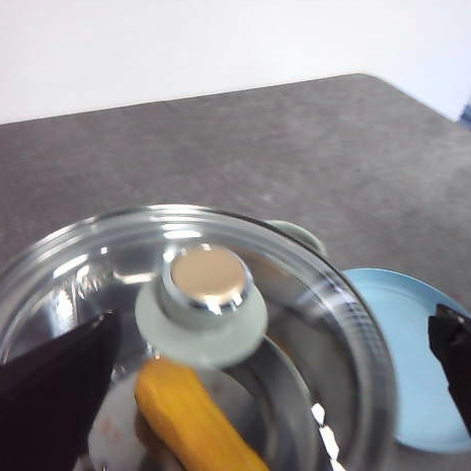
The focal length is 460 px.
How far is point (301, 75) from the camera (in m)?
0.96
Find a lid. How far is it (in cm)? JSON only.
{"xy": [211, 289], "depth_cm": 23.5}
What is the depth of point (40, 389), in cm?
9.2
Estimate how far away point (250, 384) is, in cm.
36.8
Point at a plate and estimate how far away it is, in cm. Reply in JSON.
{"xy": [402, 301], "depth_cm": 51.7}
